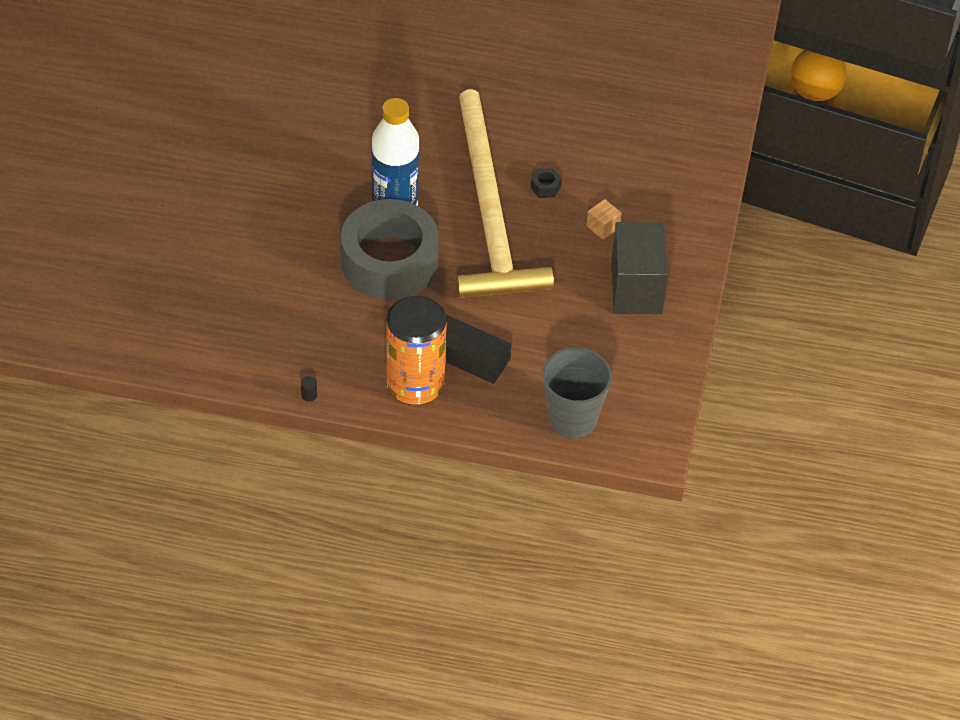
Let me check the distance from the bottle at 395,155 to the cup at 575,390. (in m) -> 0.35
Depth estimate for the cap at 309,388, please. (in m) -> 3.09
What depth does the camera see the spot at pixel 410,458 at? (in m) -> 4.11
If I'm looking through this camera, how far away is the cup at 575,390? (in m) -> 3.11
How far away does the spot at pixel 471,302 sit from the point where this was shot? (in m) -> 3.21
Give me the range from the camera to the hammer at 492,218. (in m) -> 3.25
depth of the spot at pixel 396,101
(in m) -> 3.16
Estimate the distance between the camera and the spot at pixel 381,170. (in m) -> 3.21
